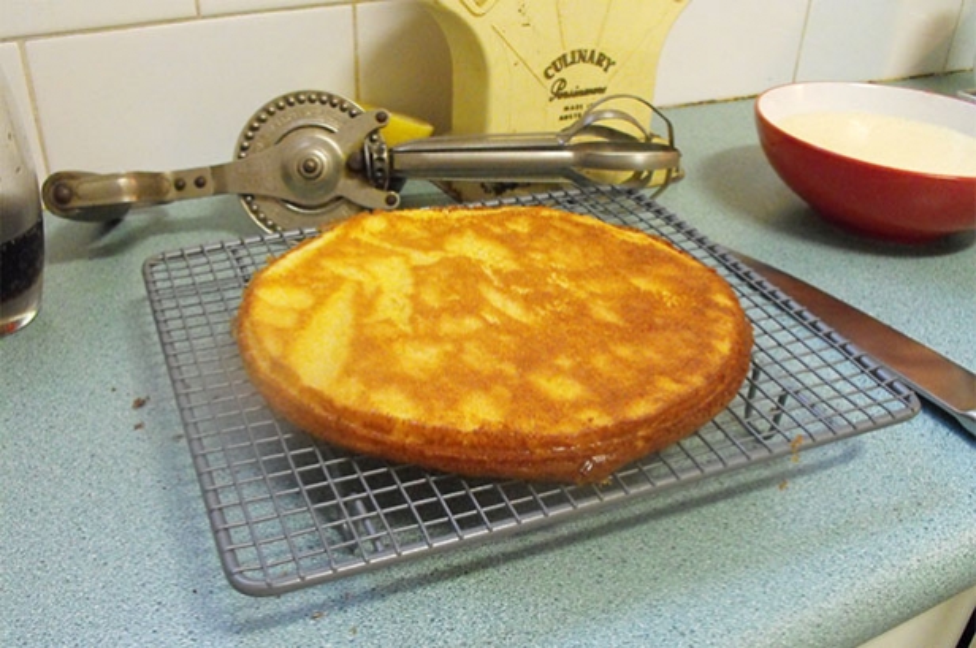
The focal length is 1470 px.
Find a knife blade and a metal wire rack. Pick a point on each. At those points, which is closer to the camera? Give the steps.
Knife blade: pixel (881, 346), depth ≈ 67.5 cm
Metal wire rack: pixel (422, 510), depth ≈ 58.1 cm
Compare the depths: 58.1 < 67.5
Closer to the camera: metal wire rack
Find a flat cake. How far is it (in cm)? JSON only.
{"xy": [491, 339], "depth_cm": 61.0}
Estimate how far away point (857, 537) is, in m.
0.581
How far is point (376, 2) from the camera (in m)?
0.825
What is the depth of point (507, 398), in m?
0.574
